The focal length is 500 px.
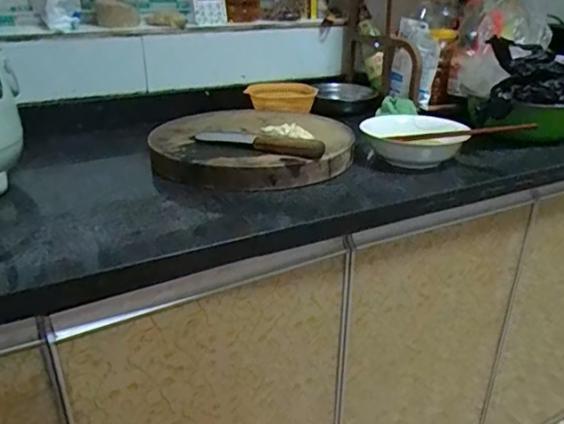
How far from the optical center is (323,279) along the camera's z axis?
27.59 inches

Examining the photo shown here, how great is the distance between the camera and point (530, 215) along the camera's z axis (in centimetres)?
86.1

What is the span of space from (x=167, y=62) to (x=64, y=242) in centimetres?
64.9

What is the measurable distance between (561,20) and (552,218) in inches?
21.62

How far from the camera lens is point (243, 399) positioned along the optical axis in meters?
0.722

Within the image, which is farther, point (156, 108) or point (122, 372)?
point (156, 108)

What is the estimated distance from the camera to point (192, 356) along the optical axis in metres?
0.644

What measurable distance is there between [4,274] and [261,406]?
0.411 metres

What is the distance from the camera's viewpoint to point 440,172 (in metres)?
0.742

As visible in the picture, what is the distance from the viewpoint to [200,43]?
1.069m

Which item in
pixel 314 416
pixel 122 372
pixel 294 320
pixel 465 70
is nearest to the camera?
pixel 122 372

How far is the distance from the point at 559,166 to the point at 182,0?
75.0cm

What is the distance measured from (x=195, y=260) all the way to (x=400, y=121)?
0.451 metres

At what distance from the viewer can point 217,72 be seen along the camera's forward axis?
49.80 inches

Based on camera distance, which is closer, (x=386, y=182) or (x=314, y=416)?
(x=386, y=182)

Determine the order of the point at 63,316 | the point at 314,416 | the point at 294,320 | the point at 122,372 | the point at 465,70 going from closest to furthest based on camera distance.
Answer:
the point at 63,316
the point at 122,372
the point at 294,320
the point at 314,416
the point at 465,70

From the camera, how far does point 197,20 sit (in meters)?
1.102

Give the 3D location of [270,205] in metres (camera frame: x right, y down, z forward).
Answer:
(-0.015, -0.008, 0.655)

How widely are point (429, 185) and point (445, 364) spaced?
0.415 meters

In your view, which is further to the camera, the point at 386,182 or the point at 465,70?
the point at 465,70

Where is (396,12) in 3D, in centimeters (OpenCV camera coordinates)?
(22.8, -39.7, 99.5)

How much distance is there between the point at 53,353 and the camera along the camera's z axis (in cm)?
54.5

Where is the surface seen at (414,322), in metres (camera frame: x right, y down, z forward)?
(0.226, 0.188, 0.844)
